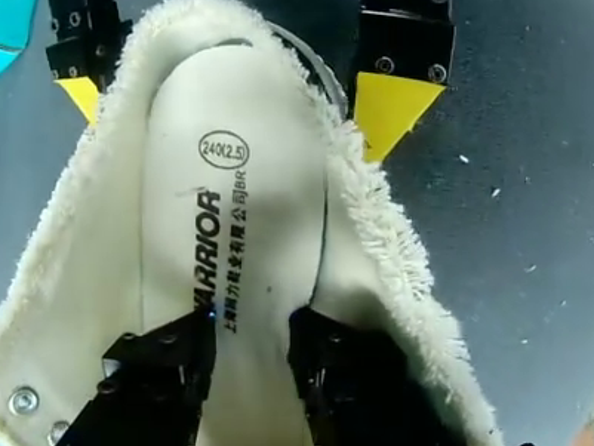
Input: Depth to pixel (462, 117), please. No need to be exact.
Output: 9cm
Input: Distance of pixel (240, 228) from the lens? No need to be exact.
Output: 10cm
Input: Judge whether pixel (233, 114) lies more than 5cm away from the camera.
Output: yep
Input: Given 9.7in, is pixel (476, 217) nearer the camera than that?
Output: yep
